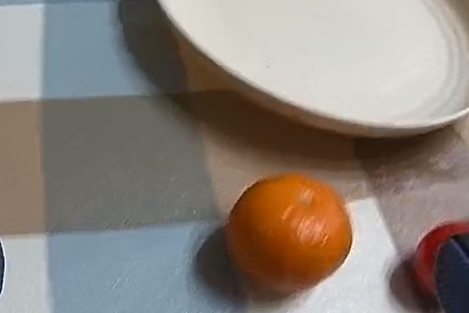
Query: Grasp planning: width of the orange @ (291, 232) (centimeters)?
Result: 4.0
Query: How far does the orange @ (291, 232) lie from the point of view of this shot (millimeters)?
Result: 155
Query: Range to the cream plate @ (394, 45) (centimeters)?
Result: 27.7
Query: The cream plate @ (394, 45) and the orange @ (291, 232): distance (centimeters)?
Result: 15.8
